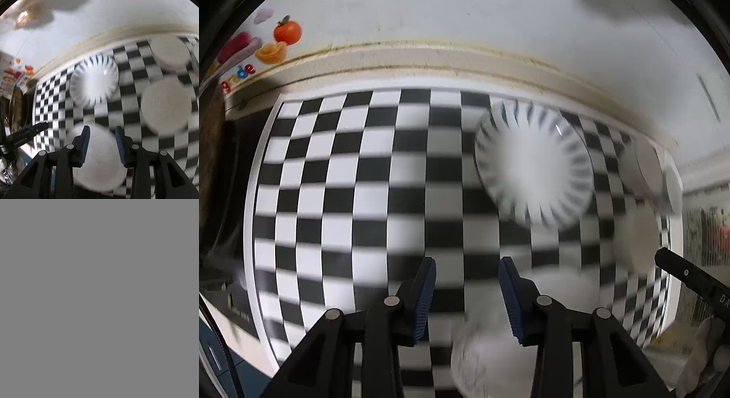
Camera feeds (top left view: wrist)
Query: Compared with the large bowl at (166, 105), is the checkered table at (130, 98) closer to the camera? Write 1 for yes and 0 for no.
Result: 0
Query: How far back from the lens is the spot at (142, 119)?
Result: ~20.8 centimetres.
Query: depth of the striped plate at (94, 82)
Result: ~29.5 centimetres.
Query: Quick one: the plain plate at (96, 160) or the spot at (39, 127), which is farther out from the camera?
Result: The plain plate at (96, 160).
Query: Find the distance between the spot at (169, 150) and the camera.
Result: ~15.7 centimetres.
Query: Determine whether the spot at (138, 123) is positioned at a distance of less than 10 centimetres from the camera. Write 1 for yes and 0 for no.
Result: 0
